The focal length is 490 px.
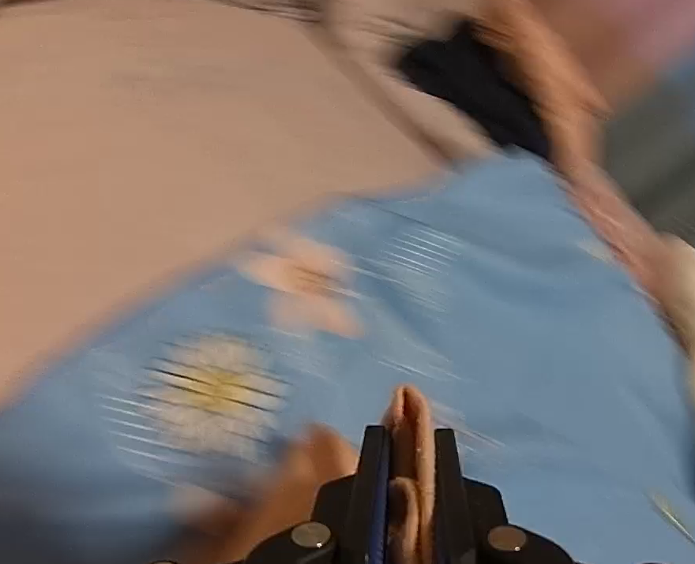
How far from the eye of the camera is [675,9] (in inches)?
37.52

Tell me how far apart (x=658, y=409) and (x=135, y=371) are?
1.988 feet

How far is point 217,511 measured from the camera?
188 mm

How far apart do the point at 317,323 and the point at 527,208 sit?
0.360 m

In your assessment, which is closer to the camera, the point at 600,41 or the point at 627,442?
the point at 627,442

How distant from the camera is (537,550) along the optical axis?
6.4cm

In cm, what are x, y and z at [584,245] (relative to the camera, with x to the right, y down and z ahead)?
(30.0, -5.1, 56.6)

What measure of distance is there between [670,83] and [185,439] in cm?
140.7

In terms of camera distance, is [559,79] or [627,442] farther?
[559,79]

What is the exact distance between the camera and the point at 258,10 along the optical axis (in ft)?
1.897

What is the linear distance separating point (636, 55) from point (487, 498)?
1406mm

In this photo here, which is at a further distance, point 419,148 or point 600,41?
point 600,41

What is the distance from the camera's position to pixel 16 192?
220mm

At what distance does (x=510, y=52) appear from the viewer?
56.0cm

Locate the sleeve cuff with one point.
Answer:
[411, 417]

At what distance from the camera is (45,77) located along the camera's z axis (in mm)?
280

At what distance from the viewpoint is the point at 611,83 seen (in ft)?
3.679

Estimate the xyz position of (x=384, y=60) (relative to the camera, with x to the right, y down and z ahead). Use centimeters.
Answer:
(4.2, -30.4, 61.4)
